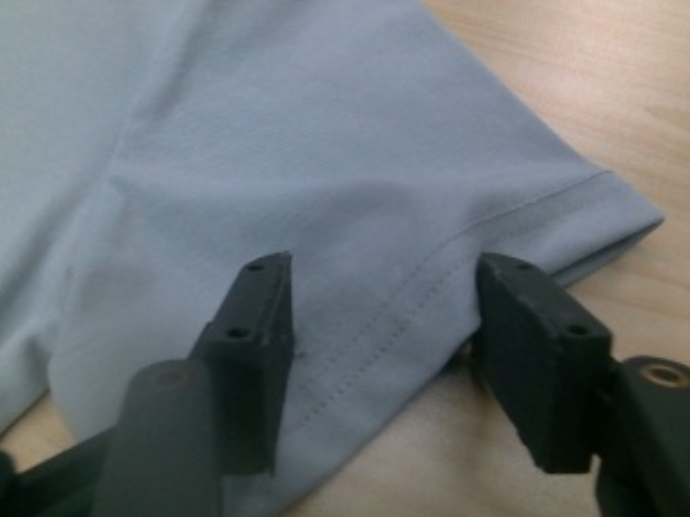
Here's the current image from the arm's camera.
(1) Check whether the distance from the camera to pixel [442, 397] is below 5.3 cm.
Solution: No
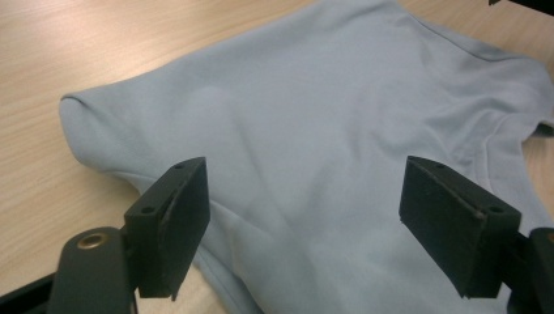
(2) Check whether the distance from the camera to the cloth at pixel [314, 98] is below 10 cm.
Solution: No
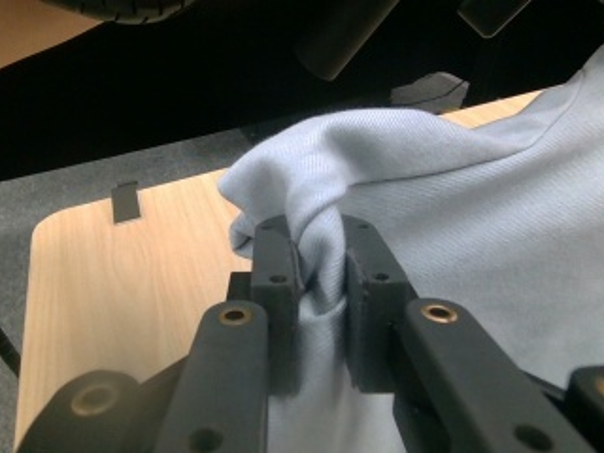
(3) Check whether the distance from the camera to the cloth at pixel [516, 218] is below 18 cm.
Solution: Yes
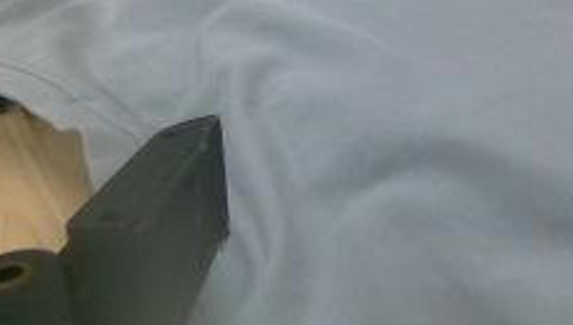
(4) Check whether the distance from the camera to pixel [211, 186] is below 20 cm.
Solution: Yes
